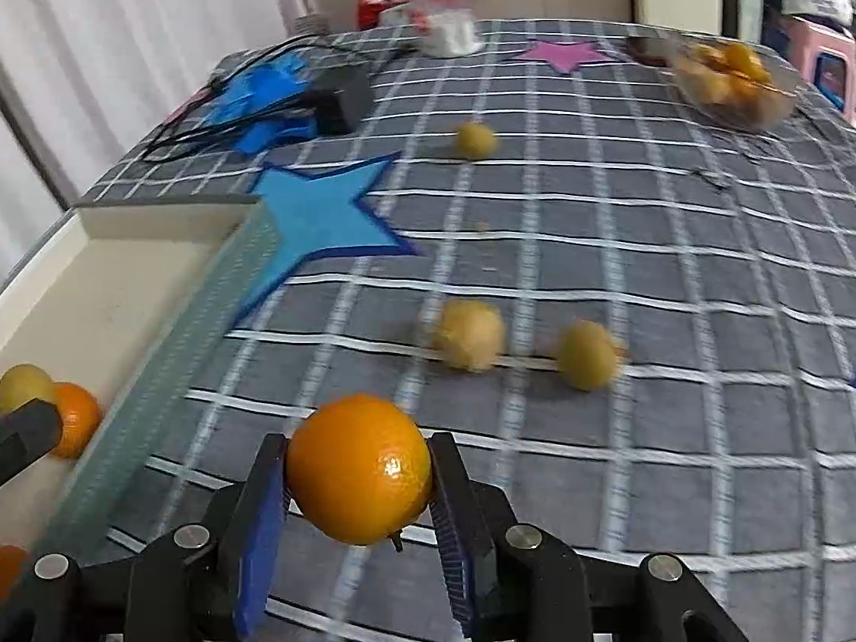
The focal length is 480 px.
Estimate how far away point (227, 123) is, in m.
0.36
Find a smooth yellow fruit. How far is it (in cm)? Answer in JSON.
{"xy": [21, 383], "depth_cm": 14.0}
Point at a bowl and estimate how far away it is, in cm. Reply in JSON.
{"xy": [732, 91], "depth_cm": 24.6}
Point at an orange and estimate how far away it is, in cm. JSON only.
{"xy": [355, 459], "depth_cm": 10.1}
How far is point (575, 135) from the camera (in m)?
0.29
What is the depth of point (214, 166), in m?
0.38
